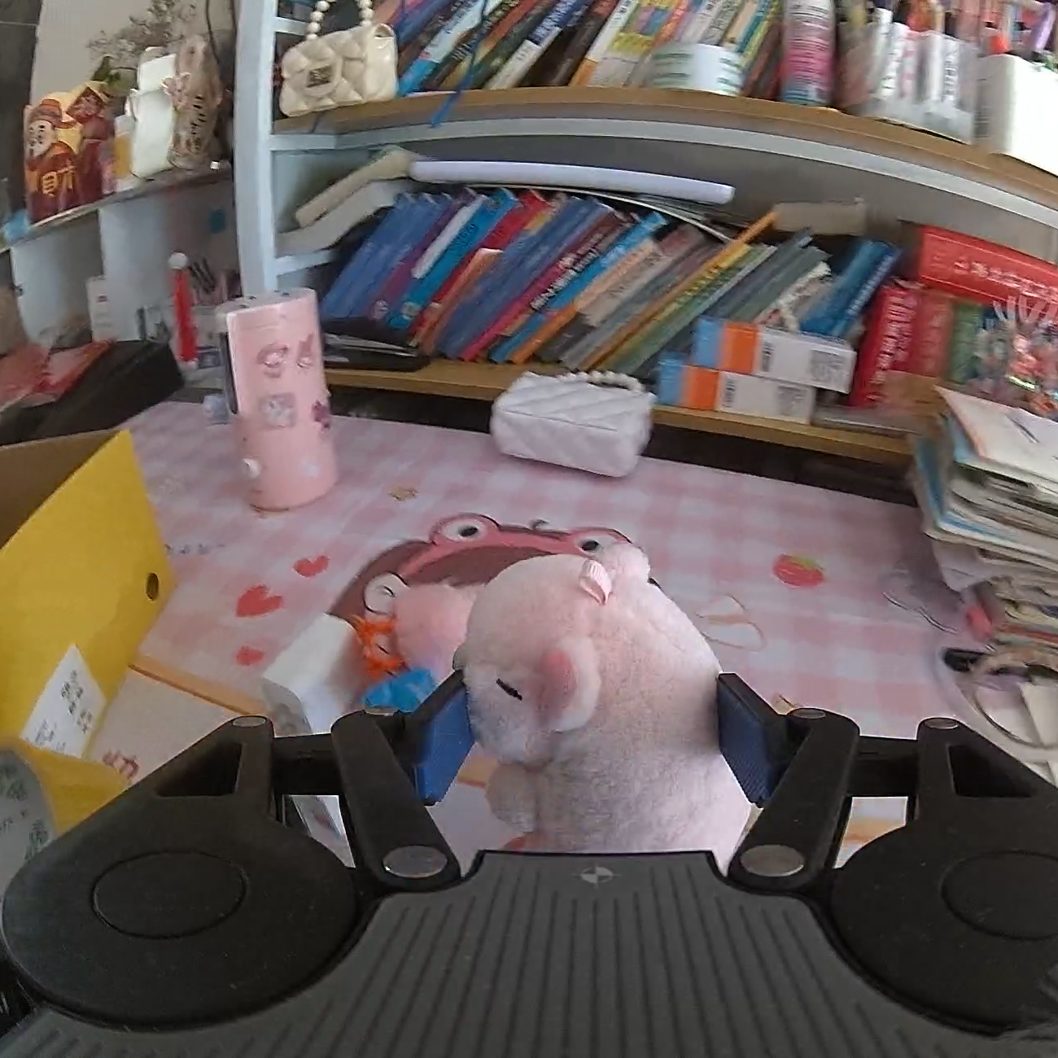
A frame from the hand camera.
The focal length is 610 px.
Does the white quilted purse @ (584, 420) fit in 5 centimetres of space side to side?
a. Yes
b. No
b
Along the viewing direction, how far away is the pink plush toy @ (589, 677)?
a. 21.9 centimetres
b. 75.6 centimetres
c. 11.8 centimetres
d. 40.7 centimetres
c
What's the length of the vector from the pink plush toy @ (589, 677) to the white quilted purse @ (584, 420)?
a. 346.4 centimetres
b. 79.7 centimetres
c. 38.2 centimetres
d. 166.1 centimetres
c
